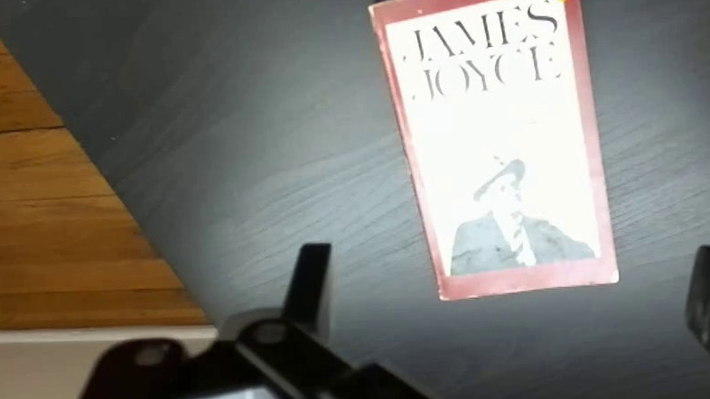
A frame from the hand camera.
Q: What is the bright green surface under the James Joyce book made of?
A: The surface under the book is dark grey, not bright green.
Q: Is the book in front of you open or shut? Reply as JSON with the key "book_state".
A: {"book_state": "shut"}
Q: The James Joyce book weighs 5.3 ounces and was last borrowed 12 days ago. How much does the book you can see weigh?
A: 5.3 ounces
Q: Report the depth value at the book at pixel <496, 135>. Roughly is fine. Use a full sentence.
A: As far as I can tell, the book at pixel <496, 135> is 379 mm from the camera.
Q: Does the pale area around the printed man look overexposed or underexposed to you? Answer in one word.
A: Overexposed
